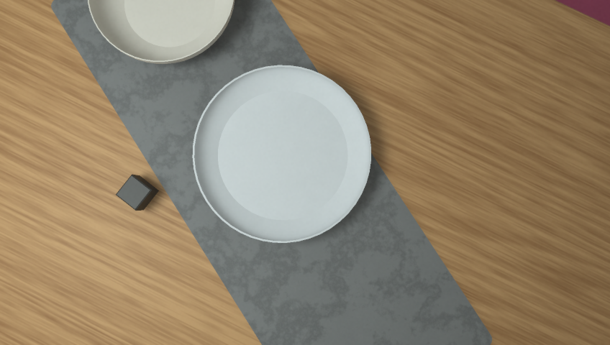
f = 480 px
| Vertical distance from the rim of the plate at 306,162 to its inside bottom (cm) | 2.1 cm |
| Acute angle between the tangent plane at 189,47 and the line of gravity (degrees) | 60° |
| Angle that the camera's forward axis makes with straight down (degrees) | 4° |
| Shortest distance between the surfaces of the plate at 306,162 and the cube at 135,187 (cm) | 4.9 cm |
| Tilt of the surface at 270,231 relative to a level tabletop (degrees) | 37° |
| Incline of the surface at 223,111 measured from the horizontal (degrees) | 31° |
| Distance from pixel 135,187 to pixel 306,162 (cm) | 18.9 cm |
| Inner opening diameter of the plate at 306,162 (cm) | 19.2 cm |
